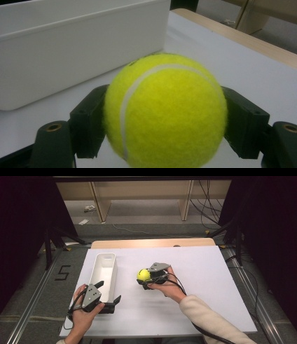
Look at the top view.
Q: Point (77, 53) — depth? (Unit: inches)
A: 7.6 inches
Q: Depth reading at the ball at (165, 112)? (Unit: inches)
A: 2.5 inches
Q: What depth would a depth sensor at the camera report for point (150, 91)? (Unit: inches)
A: 2.5 inches
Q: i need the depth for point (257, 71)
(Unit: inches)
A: 9.8 inches
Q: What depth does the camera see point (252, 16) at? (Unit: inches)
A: 57.8 inches
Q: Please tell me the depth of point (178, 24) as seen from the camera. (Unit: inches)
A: 14.4 inches
